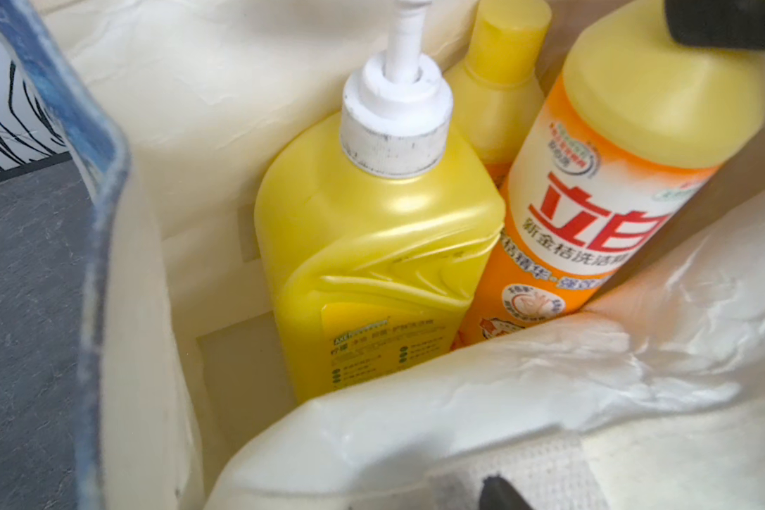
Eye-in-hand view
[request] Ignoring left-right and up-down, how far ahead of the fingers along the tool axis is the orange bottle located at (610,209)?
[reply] Approx. 2.8 in.
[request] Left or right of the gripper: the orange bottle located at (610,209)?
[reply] Right!
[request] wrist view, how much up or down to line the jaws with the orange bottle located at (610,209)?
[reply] Estimate: 1.1 in up.
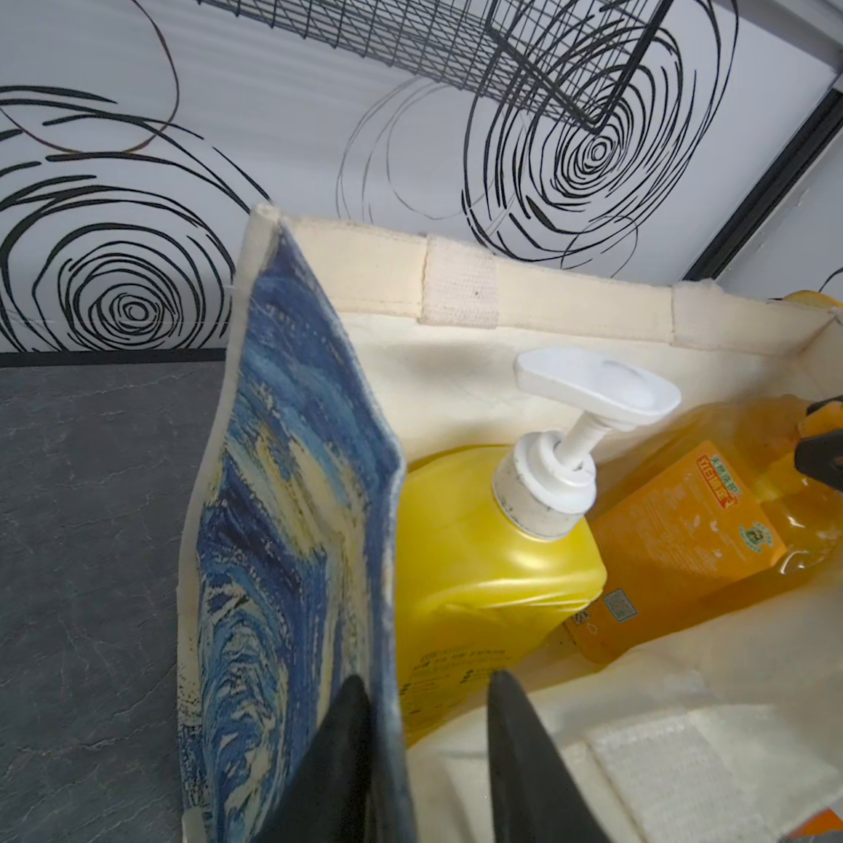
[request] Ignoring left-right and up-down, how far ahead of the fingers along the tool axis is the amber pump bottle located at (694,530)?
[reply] Approx. 6.0 in.
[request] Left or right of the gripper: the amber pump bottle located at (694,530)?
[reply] Right!
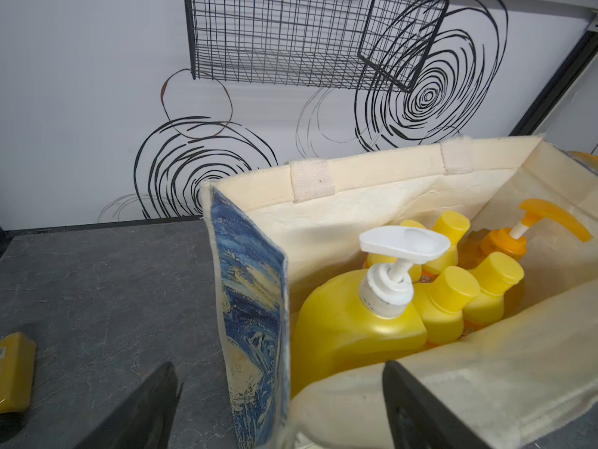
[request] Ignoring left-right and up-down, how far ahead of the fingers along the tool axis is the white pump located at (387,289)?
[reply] Approx. 3.0 in.
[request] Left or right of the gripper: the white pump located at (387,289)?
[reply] Right!
